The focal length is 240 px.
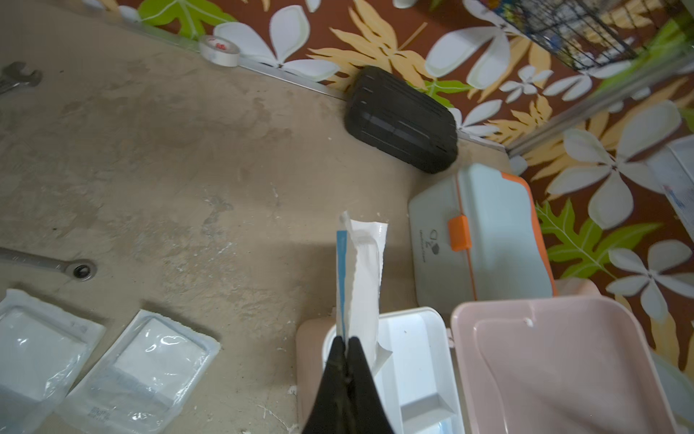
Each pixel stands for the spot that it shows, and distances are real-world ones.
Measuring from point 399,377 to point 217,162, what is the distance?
366 mm

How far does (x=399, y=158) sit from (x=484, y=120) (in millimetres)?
325

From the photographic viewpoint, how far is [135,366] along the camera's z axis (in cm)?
26.2

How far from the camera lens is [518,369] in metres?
0.269

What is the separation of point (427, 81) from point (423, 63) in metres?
0.050

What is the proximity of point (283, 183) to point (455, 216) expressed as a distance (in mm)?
279

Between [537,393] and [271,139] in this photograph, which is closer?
[537,393]

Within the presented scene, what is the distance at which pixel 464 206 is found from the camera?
0.367 metres

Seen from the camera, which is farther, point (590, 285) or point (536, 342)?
point (590, 285)

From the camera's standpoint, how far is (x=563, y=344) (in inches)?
9.87

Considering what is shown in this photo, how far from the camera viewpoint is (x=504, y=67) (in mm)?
515

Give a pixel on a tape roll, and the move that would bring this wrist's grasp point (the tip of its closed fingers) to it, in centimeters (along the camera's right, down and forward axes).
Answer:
(220,50), offset (-20.8, -30.5, 30.8)

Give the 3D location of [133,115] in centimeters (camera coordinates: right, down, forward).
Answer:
(-29.5, -12.8, 33.7)

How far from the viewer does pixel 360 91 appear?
1.487 ft

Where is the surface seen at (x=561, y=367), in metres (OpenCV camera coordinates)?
(0.221, 0.147, 0.249)

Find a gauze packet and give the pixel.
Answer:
[362, 277]

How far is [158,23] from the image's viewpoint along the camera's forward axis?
0.407 m

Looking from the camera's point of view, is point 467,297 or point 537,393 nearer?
point 537,393

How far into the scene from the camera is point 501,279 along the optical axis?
1.068 feet
